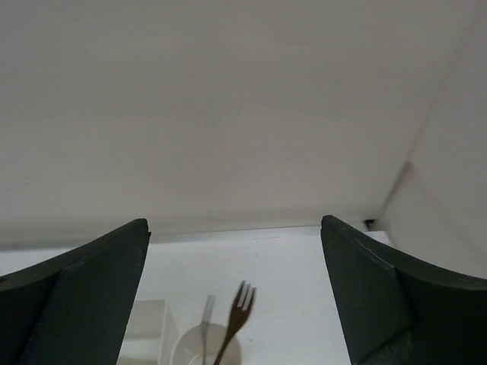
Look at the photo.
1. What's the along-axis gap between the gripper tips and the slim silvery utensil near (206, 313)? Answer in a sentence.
I'd say 5.0 cm.
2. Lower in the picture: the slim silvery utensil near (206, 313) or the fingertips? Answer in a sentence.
In the picture, the slim silvery utensil near (206, 313) appears lower than the fingertips.
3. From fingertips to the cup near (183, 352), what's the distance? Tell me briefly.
My estimate: 24.4 cm.
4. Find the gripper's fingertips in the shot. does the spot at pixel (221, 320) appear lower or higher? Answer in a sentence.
In the shot, the spot at pixel (221, 320) appears lower than the gripper's fingertips.
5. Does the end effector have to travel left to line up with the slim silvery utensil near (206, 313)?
Yes.
